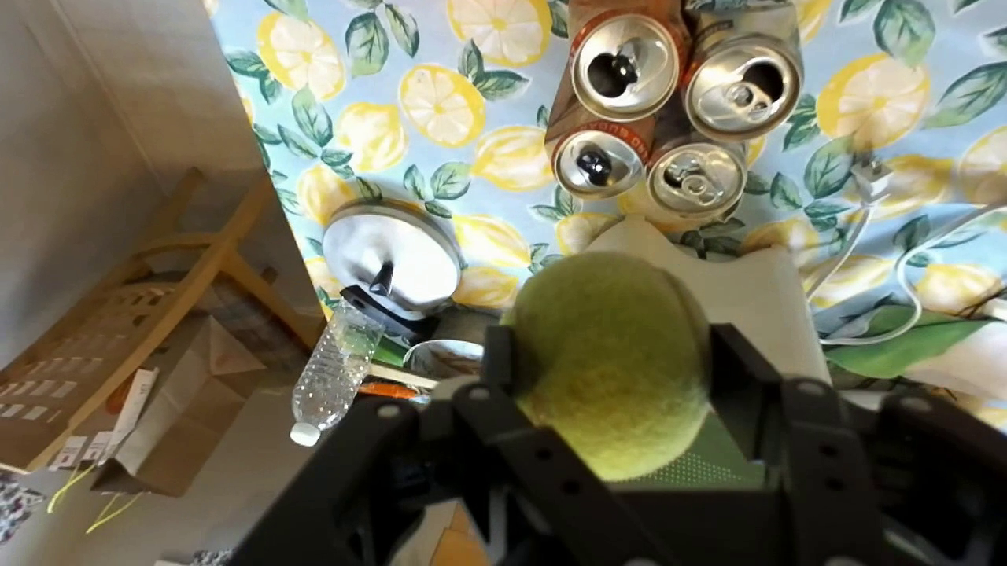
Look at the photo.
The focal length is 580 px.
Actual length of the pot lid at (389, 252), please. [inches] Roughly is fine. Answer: 6 in
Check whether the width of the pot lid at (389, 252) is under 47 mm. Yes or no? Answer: no
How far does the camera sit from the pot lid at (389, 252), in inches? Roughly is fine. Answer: 25 in
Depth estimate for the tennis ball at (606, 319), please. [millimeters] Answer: 141 mm
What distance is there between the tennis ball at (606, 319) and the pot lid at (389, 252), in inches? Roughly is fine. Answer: 20 in
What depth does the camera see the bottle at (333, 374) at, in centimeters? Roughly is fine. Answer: 66 cm
